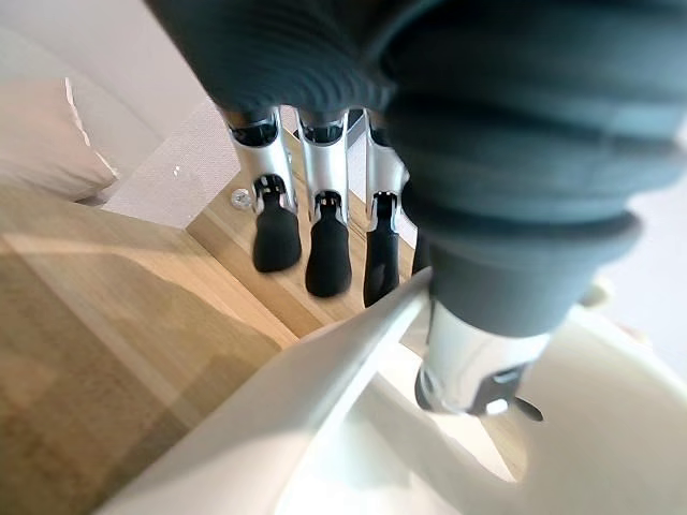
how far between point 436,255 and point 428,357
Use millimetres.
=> about 29 mm
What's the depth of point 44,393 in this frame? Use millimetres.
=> about 38 mm
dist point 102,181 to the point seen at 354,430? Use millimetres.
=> about 691 mm
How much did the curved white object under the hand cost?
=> I can't tell its price from the photo.
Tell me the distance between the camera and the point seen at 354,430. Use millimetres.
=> about 84 mm
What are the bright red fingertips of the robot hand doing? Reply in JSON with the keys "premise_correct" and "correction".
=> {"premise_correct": false, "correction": "The robot hand's fingertips are black, not bright red."}
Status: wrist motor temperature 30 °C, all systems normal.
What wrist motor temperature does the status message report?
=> The status message reports a wrist motor temperature of 30 °C.
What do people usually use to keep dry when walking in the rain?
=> An umbrella or a raincoat
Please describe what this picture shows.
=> A robot hand with silver finger joints and black tips reaches over a smooth, curved white object, with light wooden surfaces around it and a pale pillow-like item in the background.
